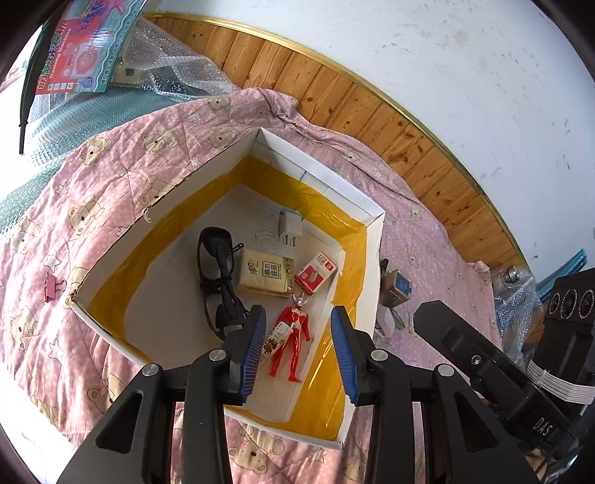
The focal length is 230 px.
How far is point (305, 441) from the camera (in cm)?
11.7
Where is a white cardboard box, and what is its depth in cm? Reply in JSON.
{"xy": [158, 323], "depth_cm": 21.3}
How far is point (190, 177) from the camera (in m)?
0.190
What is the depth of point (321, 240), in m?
0.388
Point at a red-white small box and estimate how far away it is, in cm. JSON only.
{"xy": [321, 267], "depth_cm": 34.8}
